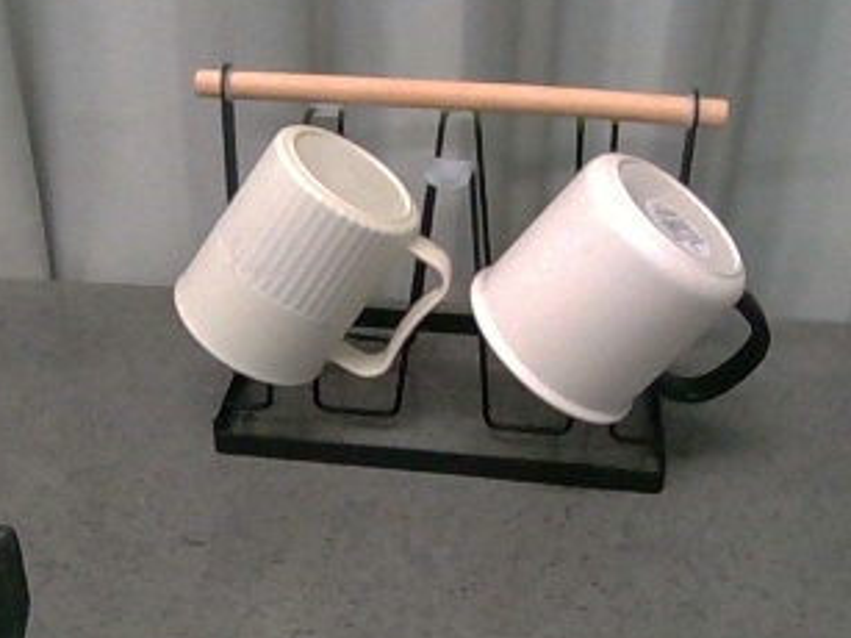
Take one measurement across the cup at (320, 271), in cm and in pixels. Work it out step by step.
True size ≈ 11.5 cm
Endpoints: (247, 376), (390, 172)
Size in pixels = sqrt((390 - 247)^2 + (376 - 172)^2) = 249 px
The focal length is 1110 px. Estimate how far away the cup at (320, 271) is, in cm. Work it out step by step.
Distance from the camera = focal length * true size / size in pixels = 1110 * 11.5 / 249 = 51.3 cm
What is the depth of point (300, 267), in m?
0.48
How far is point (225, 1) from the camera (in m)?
0.61
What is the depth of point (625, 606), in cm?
47.4
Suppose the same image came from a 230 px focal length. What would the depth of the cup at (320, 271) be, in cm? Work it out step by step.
Distance from the camera = focal length * true size / size in pixels = 230 * 11.5 / 249 = 10.6 cm
